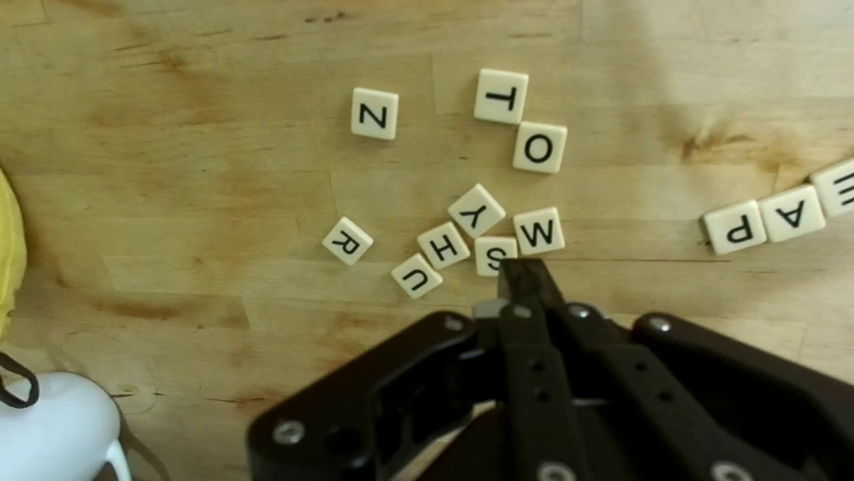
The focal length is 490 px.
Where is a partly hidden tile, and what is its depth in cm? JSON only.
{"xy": [419, 279], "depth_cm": 23.3}
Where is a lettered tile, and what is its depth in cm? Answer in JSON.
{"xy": [502, 85], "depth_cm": 18.7}
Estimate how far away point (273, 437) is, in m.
0.084
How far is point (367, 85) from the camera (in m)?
0.202
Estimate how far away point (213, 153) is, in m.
0.231
